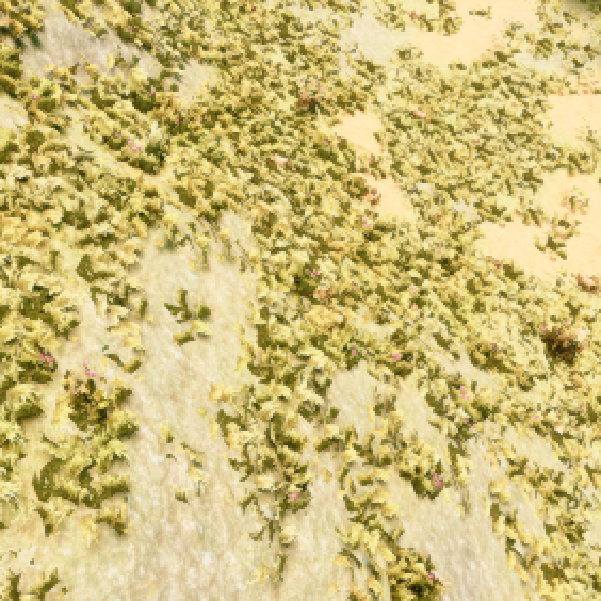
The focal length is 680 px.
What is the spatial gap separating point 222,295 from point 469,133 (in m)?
10.9

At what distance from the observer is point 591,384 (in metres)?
14.8

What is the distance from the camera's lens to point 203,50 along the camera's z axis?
44.3 ft

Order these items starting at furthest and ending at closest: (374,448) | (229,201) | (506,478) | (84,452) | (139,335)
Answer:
(506,478)
(229,201)
(374,448)
(139,335)
(84,452)

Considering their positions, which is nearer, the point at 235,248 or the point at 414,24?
the point at 235,248

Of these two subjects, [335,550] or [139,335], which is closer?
[139,335]

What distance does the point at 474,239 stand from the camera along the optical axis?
613 inches

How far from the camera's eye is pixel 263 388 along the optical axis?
8.15 metres

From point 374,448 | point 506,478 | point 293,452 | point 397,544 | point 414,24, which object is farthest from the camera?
point 414,24

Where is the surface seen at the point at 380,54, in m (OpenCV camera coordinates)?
(2.08, -6.59, 17.92)

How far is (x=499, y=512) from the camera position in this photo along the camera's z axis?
10748 millimetres

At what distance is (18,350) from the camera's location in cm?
595

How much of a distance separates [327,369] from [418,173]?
323 inches

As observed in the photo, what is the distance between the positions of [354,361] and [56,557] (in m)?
5.19

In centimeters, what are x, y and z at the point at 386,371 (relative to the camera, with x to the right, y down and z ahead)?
(118, 97, 1031)

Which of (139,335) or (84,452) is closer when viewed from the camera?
(84,452)

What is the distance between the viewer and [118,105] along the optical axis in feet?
31.6

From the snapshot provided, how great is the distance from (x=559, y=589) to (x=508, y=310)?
5510 mm

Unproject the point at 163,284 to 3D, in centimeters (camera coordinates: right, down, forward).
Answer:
(-163, -21, 787)

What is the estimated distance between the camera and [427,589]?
828cm

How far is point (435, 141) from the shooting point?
55.6 ft

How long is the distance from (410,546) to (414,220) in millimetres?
7693

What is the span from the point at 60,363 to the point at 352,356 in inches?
178
